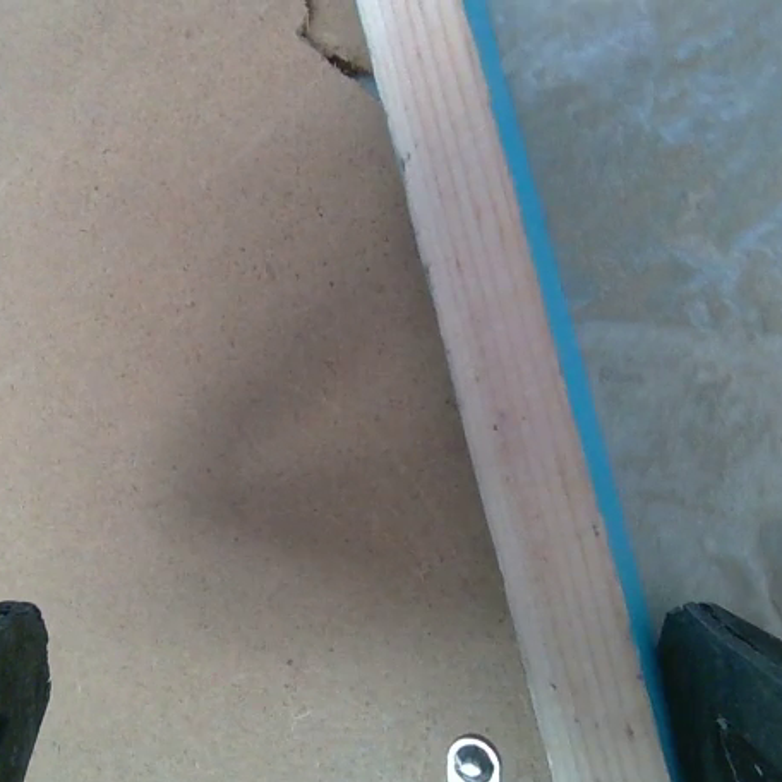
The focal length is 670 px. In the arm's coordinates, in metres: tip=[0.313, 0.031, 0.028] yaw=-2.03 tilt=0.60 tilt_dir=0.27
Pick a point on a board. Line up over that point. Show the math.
Board: at (107, 343)
Going straight down, the gripper lands at: (408, 598)
Error right in the picture ≈ -0.067 m
Error up in the picture ≈ 0.046 m
Picture right, in the arm's axes = (cos(yaw), sin(yaw)) = (cos(-2.03), sin(-2.03)) = (-0.443, -0.896)
Picture up, in the arm's axes = (-sin(yaw), cos(yaw)) = (0.896, -0.443)
Move = error right * picture right + error up * picture up = -0.067 * (-0.443, -0.896) + 0.046 * (0.896, -0.443) = (0.071, 0.040) m
Goal = tip + move = (0.313, 0.031) + (0.071, 0.040) = (0.384, 0.071) m
Distance to move = sqrt(0.071^2 + 0.040^2) = 0.081 m
Lined up before the move (within 0.02 m)? 0.081 >= 0.02, so no
